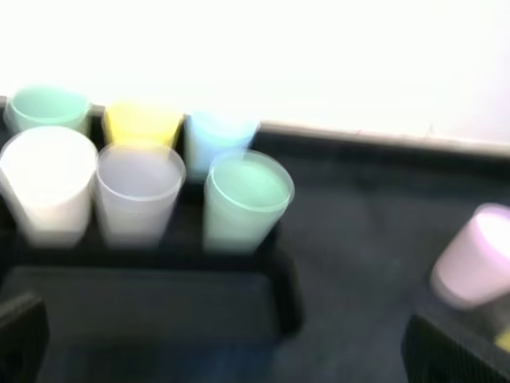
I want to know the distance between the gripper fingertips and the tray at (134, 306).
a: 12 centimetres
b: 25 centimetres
b: 25 centimetres
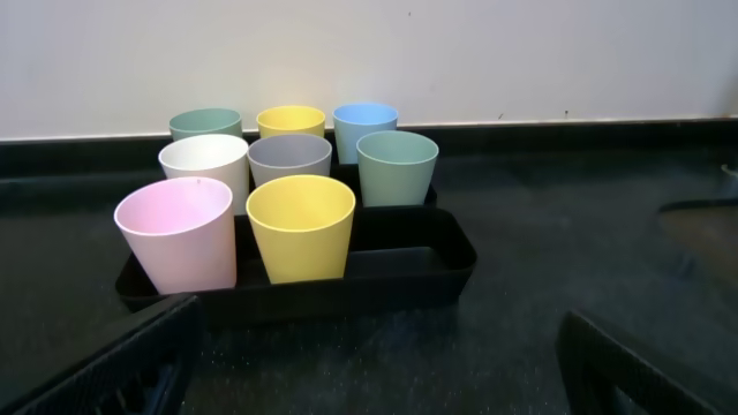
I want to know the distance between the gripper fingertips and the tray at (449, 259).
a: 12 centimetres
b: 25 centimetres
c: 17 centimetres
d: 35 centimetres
b: 25 centimetres
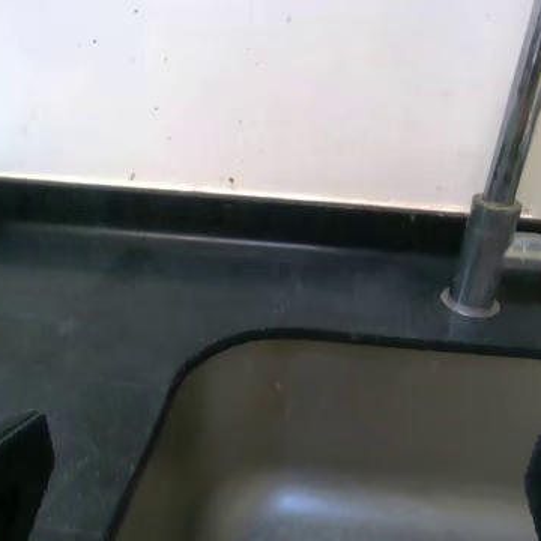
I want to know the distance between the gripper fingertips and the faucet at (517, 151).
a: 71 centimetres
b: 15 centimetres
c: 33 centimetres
c: 33 centimetres
